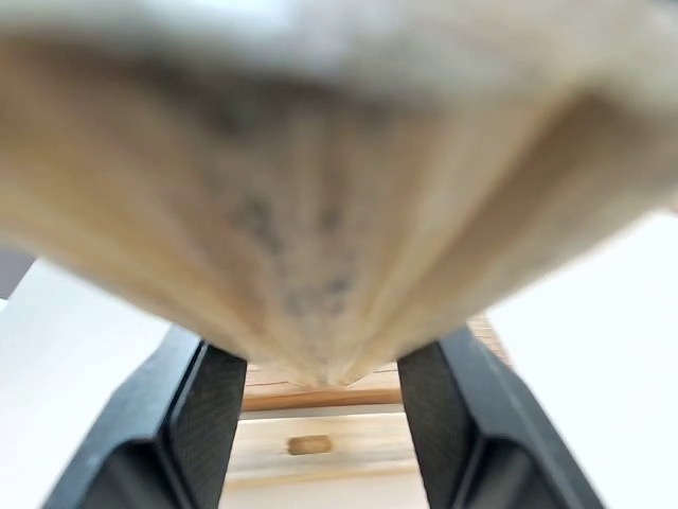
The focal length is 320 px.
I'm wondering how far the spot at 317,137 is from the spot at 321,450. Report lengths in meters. That's roughly 0.204 m.
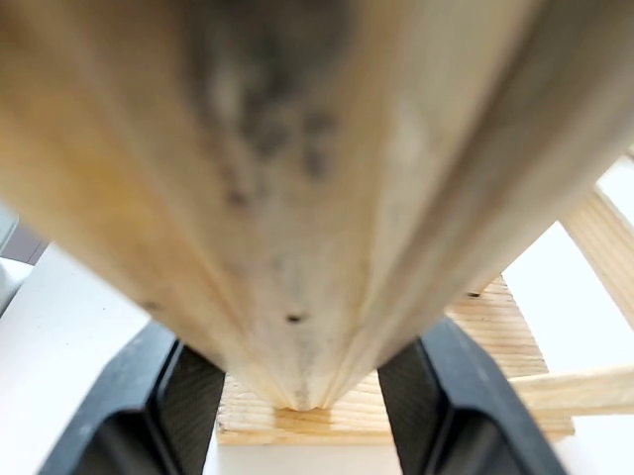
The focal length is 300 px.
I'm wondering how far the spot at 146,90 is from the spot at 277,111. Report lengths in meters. That's roughly 0.013 m.
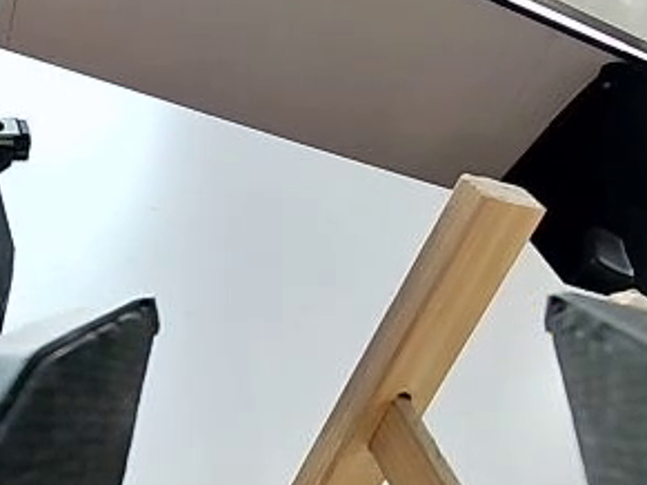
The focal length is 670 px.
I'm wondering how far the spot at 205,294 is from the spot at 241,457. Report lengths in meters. That's roughly 0.135 m.
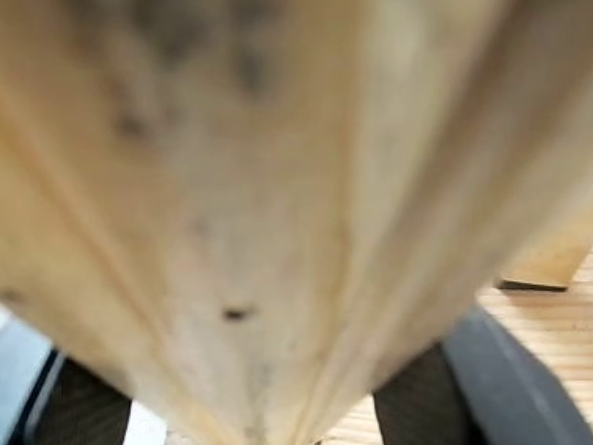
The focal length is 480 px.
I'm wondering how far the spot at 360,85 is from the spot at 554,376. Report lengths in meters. That's roughly 0.050 m.
